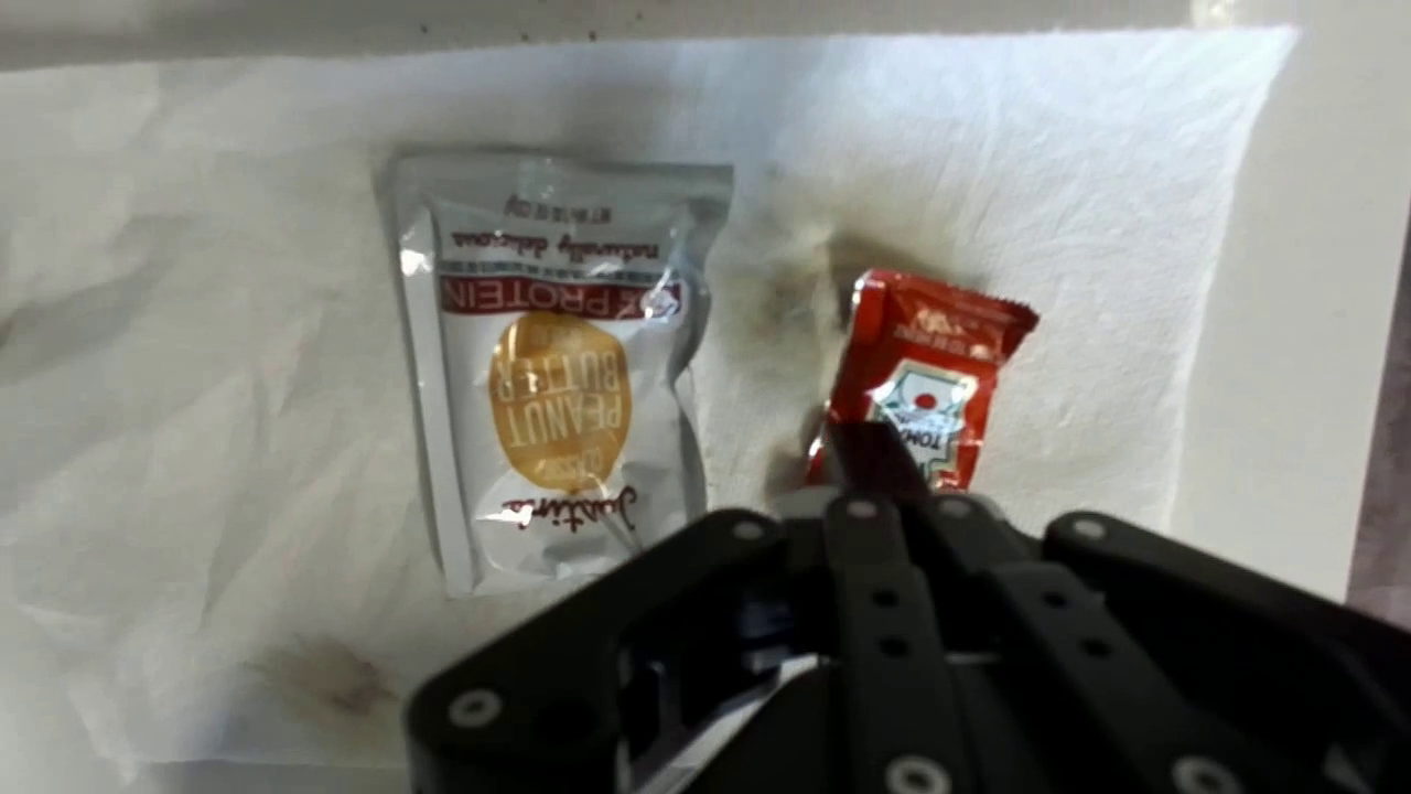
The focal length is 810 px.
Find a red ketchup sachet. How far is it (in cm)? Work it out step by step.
Pixel: (947, 352)
Edge pixels: (848, 341), (991, 401)
Size in the image = √((991 - 848)² + (401 - 341)²) = 155 px
Physical size ≈ 3.4 cm
Depth = focal length · physical size / size in the image = 810 · 3.4 / 155 = 17.8 cm
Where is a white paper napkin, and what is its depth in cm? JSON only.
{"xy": [1101, 331], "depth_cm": 18.0}
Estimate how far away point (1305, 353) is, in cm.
18.2
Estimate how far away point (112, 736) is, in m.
0.218
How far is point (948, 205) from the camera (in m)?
0.170
